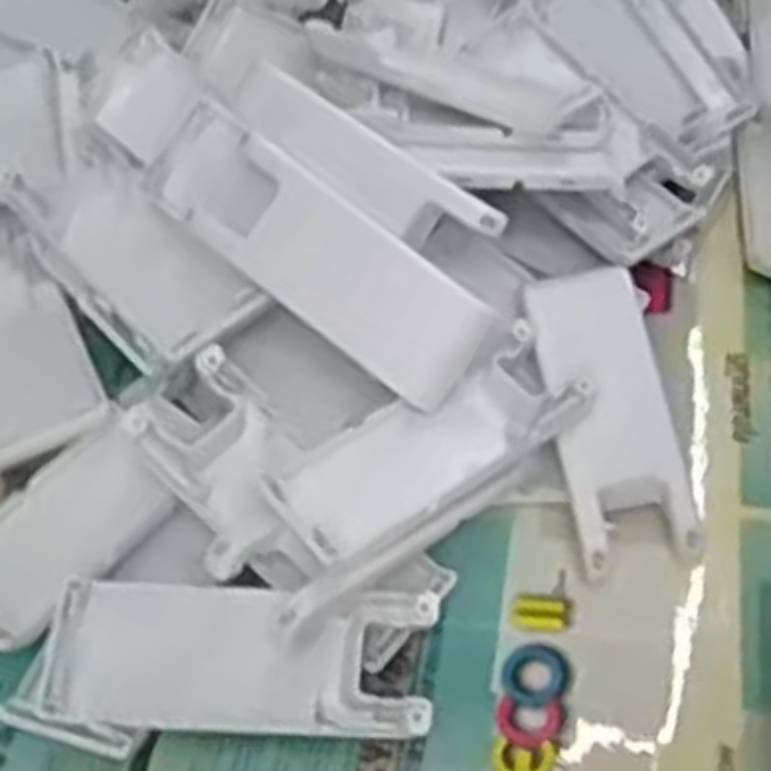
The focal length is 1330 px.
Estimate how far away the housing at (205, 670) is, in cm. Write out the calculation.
Edges: (30, 690), (431, 705)
True span ≈ 11.4 cm
Span in pixels = √((431 − 30)² + (705 − 690)²) = 401 px
Depth = focal length × true span ÷ span in pixels = 1330 × 11.4 ÷ 401 = 37.8 cm
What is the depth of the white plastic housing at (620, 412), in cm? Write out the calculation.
Edges: (614, 268), (683, 554)
True span ≈ 9.5 cm
Span in pixels = √((683 − 614)² + (554 − 268)²) = 294 px
Depth = focal length × true span ÷ span in pixels = 1330 × 9.5 ÷ 294 = 43.0 cm
